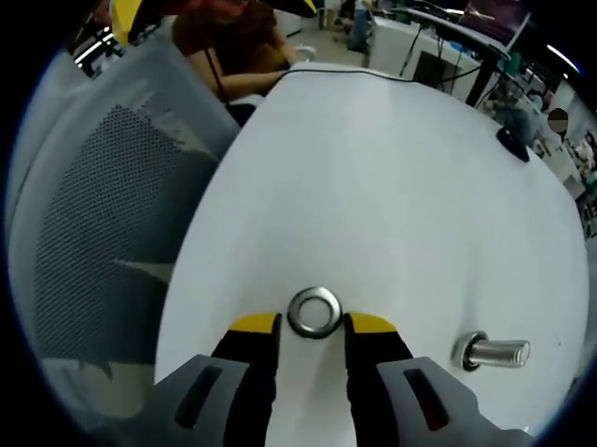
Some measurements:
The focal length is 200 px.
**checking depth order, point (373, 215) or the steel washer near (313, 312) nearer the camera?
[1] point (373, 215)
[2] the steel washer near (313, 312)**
2

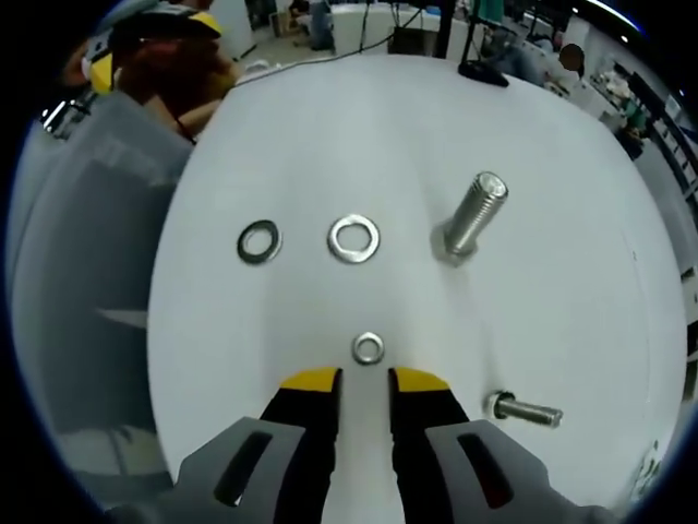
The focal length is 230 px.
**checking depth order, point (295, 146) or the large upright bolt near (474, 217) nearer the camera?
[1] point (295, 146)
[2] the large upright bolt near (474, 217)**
2

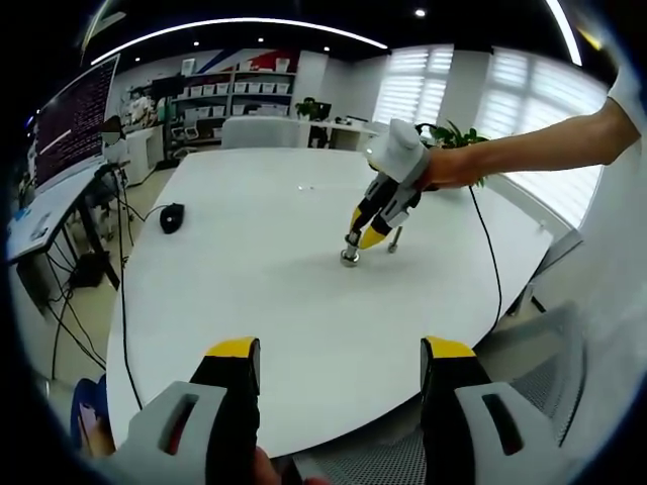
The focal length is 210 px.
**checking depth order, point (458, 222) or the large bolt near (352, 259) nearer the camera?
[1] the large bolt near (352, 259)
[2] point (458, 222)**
1

